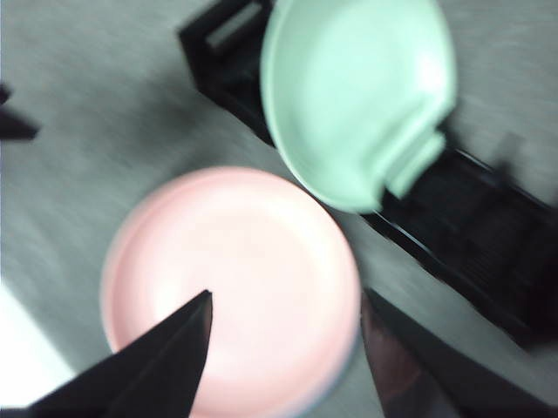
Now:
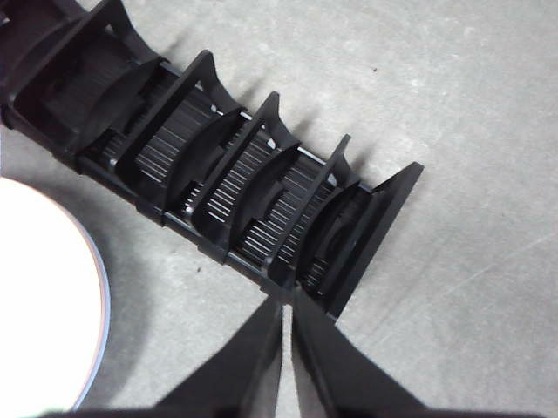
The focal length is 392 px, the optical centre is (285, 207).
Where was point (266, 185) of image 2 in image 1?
[486, 217]
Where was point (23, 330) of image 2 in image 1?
[276, 305]
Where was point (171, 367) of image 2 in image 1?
hidden
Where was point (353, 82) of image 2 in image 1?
out of view
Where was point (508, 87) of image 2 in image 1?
out of view
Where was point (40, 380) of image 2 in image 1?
[288, 349]
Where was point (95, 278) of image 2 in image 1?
[343, 271]
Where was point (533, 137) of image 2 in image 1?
out of view
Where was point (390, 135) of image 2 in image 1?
out of view
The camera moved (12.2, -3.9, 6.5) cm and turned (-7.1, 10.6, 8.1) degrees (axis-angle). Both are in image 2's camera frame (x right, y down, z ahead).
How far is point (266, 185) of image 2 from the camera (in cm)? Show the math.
Match in image 1: (486, 217)
Lens distortion: small
Without the rotation = (486, 217) rotated by (7.1, -10.6, -8.1) degrees = (399, 148)
Disparity in x = 399 − 266 = 133 px
Pixels from centre = 399 − 285 = 114 px
Depth = (focal length × move right − pixels from centre × move ahead) ÷ disparity = (392 × 12.2 − 114 × 6.5) ÷ 133 = (4782.4 − 741) ÷ 133 = 4041.4 ÷ 133 = 30.4 cm
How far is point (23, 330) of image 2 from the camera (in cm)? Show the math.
Match in image 1: (276, 305)
Lens distortion: small
Without the rotation = (276, 305) rotated by (7.1, -10.6, -8.1) degrees = (214, 261)
Disparity in x = 214 − 23 = 191 px
Pixels from centre = 214 − 285 = -71 px
Depth = (focal length × move right − pixels from centre × move ahead) ÷ disparity = (392 × 12.2 − (-71) × 6.5) ÷ 191 = (4782.4 − (-461.5)) ÷ 191 = 5243.9 ÷ 191 = 27.5 cm
